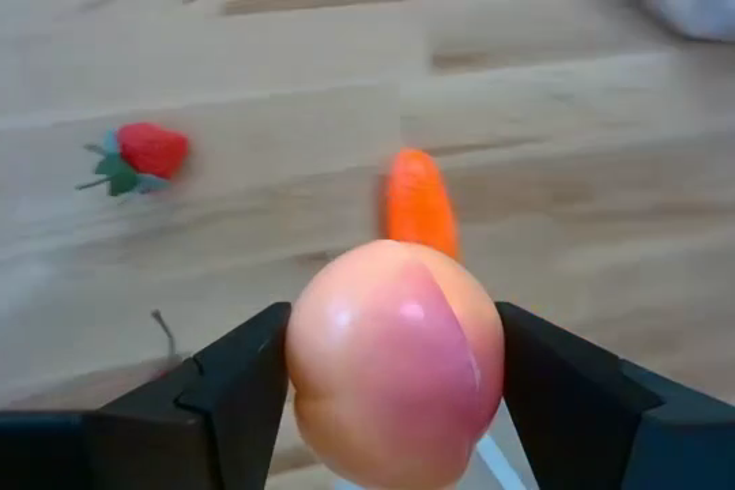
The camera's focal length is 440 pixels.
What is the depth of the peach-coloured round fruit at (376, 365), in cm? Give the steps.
True span ≈ 4.5 cm
Opposite edges: (289, 365), (502, 365)
Span in pixels = 502 - 289 = 213 px
Depth = focal length * true span / span in pixels = 440 * 4.5 / 213 = 9.3 cm
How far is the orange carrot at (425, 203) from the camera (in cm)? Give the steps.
True span ≈ 3.4 cm
Opposite edges: (387, 203), (449, 203)
Span in pixels = 449 - 387 = 62 px
Depth = focal length * true span / span in pixels = 440 * 3.4 / 62 = 24.1 cm
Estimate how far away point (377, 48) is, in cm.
24.7
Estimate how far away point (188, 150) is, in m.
0.24
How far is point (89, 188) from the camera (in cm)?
23.0
